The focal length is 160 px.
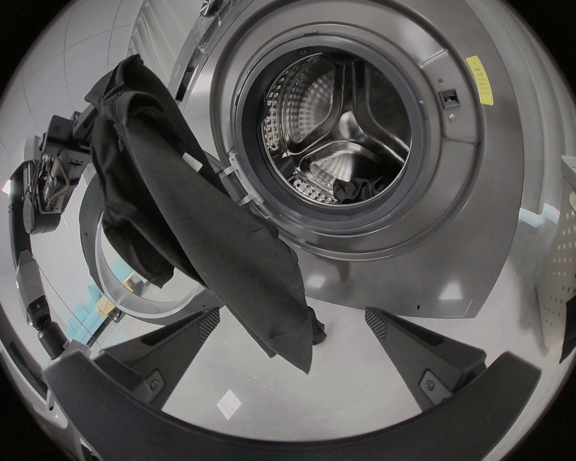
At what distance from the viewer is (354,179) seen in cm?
38.4

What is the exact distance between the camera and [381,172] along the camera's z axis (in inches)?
16.47

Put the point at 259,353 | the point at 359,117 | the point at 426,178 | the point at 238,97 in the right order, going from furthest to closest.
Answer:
the point at 259,353, the point at 359,117, the point at 238,97, the point at 426,178

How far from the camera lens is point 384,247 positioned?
0.836 ft

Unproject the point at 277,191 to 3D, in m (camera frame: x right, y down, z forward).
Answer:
(-0.026, -0.087, 0.351)

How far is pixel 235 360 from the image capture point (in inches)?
17.10

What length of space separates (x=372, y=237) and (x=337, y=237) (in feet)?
0.226

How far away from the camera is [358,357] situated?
11.86 inches

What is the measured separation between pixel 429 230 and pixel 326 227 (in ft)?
0.589

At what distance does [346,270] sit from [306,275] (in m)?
0.139

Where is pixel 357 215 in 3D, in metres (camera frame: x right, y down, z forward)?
(0.129, -0.027, 0.277)

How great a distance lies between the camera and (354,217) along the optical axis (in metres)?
0.274

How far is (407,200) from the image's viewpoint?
0.181m

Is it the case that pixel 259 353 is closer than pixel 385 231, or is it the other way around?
pixel 385 231

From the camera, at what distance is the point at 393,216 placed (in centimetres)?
20.6

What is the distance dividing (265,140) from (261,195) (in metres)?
0.133

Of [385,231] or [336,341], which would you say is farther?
[336,341]
